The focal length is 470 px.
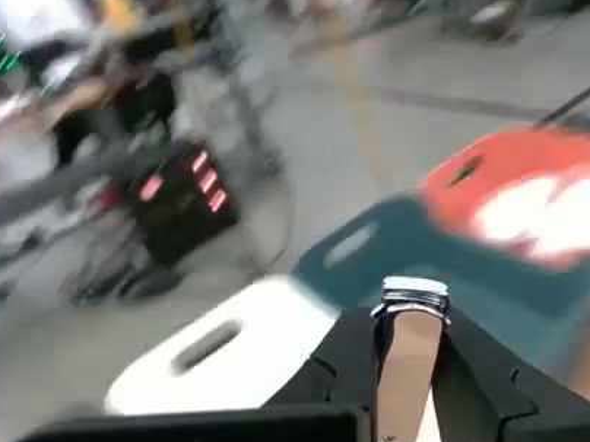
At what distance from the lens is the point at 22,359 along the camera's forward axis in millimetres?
2181

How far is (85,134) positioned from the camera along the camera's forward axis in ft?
8.104

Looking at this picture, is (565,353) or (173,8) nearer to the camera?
(565,353)

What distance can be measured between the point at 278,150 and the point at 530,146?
9.283ft

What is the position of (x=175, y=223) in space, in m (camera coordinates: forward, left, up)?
(2.430, 0.573, -0.017)

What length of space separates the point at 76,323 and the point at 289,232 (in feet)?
3.435

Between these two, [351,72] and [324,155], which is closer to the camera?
[324,155]

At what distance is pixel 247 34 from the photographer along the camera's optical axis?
16.581 feet

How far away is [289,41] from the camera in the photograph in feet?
17.159

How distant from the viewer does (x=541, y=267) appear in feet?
1.034

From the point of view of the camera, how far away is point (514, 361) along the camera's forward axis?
0.071 metres

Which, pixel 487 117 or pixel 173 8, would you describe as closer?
pixel 173 8

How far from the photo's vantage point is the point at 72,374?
1973 mm

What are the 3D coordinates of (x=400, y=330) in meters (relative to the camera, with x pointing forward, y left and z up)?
(0.086, -0.020, -0.021)

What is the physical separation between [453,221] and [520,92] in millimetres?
2794

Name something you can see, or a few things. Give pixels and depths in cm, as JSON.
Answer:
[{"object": "slim silvery stick", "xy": [405, 352], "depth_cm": 8.6}]

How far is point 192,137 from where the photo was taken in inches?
96.83

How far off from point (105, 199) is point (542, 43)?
320.5 cm
